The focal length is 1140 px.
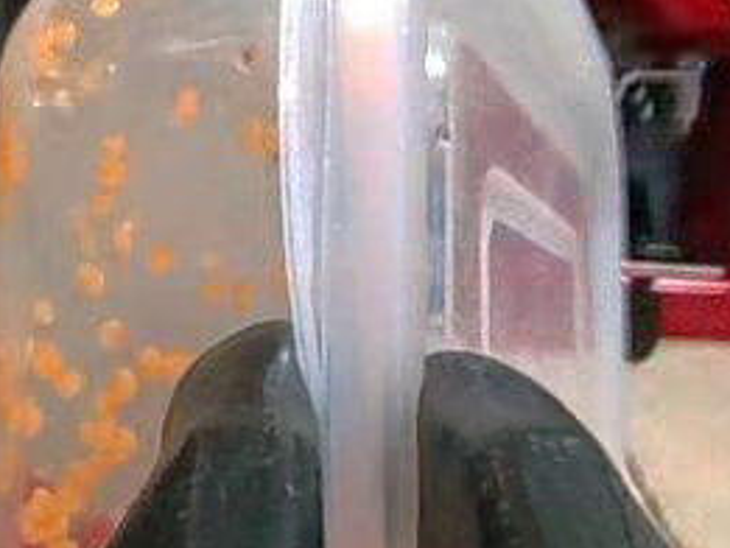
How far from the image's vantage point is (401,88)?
0.10 metres

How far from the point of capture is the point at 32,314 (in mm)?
144

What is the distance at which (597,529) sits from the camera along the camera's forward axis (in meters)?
0.07

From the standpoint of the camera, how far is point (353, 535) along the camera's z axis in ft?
0.31

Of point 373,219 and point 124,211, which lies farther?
point 124,211

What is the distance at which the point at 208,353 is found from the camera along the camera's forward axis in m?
0.10

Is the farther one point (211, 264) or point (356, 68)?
point (211, 264)

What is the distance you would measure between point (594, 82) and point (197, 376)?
0.451ft

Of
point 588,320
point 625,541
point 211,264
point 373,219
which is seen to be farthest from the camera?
point 588,320

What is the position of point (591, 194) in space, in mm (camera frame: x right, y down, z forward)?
(42, -15, 218)

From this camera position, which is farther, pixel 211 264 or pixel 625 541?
pixel 211 264

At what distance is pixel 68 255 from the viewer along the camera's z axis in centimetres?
14.2

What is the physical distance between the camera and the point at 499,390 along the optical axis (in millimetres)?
87

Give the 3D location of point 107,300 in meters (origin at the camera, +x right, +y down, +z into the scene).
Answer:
(-0.032, 0.003, 0.141)

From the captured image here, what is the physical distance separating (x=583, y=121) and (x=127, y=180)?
0.10 metres

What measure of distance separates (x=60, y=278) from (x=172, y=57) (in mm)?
32

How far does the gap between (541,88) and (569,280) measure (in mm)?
43

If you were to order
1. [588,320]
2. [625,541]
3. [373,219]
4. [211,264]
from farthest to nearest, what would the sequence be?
[588,320] → [211,264] → [373,219] → [625,541]

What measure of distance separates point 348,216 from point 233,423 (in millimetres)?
25

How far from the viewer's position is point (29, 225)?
0.14 m

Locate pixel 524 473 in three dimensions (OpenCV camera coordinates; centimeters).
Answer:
(1.0, 1.3, 7.4)

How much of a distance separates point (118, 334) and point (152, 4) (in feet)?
0.14

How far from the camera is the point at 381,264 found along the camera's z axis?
3.87 inches
